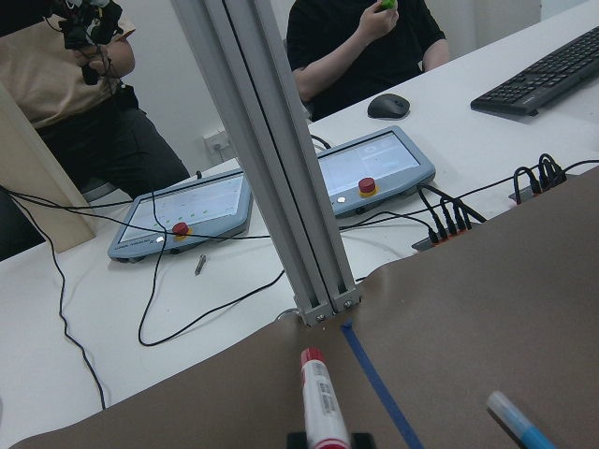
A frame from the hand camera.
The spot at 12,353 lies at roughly 753 mm from the camera.
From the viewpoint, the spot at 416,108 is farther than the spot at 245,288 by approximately 325 mm.
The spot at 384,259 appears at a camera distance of 670 mm.
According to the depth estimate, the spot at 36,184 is 902 mm from the camera.
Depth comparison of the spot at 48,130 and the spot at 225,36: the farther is the spot at 48,130.
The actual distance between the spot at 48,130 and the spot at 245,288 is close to 947 mm.
